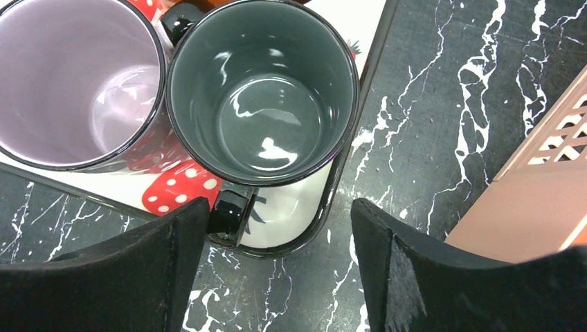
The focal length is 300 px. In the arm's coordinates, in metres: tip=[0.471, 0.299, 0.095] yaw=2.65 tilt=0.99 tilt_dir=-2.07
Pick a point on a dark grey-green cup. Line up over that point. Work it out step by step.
Dark grey-green cup: at (264, 77)
Where the gripper would land: (281, 204)
Gap right in the image ≈ -0.009 m
Gap up in the image ≈ 0.069 m
Image right, in the arm's axes = (cos(yaw), sin(yaw)) = (cos(2.65), sin(2.65)) = (-0.882, 0.472)
Image up, in the arm's axes = (-sin(yaw), cos(yaw)) = (-0.472, -0.882)
Move = gap right × image right + gap up × image up = -0.009 × (-0.882, 0.472) + 0.069 × (-0.472, -0.882) = (-0.025, -0.065) m
New position = tip + move = (0.471, 0.299) + (-0.025, -0.065) = (0.446, 0.234) m
Length of the move = √((-0.025)² + (-0.065)²) = 0.070 m
Lined up to begin with (within 0.02 m)? 0.070 ≥ 0.02, so no
